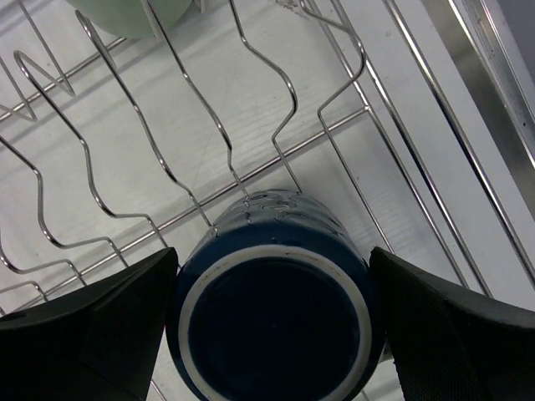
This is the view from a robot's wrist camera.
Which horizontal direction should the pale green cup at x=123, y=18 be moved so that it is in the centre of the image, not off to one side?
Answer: right
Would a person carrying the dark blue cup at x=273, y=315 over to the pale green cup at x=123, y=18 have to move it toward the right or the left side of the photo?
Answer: left
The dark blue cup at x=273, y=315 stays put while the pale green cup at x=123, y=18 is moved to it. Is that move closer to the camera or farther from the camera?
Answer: closer
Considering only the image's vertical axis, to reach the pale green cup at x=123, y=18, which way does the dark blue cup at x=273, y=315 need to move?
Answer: up
